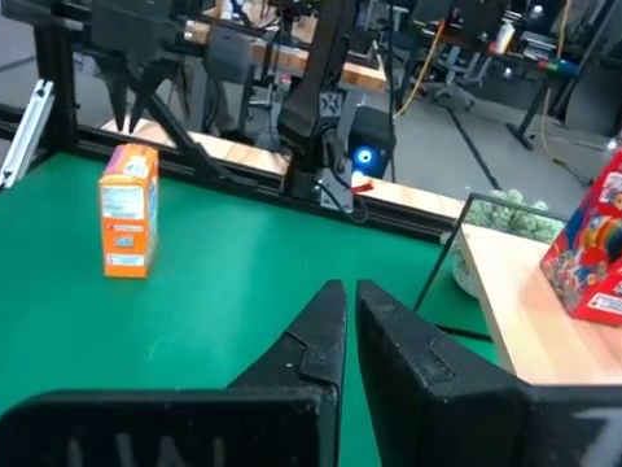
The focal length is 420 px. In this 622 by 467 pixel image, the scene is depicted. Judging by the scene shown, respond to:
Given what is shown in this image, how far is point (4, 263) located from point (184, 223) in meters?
0.20

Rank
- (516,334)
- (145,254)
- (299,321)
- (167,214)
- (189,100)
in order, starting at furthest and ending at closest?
(189,100) > (167,214) > (145,254) > (516,334) > (299,321)

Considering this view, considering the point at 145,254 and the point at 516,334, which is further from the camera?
the point at 145,254

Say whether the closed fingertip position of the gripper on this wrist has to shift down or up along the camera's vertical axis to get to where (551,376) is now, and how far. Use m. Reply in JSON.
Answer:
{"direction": "down", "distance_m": 0.077}

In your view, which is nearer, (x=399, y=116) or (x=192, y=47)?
(x=192, y=47)

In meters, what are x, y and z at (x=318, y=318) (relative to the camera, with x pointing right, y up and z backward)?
(0.001, -0.016, -0.082)

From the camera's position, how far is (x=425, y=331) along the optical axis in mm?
76

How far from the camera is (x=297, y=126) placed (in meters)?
0.57

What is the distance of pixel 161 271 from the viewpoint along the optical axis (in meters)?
0.48

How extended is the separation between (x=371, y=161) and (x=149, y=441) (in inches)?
83.50

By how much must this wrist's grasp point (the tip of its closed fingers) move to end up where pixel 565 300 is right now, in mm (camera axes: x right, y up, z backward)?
(198, -37, -233)

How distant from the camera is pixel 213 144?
76.8cm

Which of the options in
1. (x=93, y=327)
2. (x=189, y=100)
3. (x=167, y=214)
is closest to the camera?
(x=93, y=327)

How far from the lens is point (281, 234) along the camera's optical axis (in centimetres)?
59.2

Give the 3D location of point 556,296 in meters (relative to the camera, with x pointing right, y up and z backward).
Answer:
(0.209, -0.053, -0.353)

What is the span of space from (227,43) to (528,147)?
440.5cm

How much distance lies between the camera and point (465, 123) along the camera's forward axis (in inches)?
168.99

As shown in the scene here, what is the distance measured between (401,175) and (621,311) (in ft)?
8.62

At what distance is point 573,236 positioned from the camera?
352 millimetres

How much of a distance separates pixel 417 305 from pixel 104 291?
1.136 feet

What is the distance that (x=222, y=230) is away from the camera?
1.865ft

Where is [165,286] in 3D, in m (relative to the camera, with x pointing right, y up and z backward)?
(-0.159, -0.057, -0.461)

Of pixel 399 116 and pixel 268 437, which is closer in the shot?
pixel 268 437

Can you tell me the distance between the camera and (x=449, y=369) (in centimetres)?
6.3

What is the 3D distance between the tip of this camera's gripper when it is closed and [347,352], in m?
0.35

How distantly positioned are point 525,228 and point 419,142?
3198mm

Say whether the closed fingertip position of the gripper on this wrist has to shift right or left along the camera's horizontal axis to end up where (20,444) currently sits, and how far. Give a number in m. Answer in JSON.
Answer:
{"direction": "left", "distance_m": 0.037}
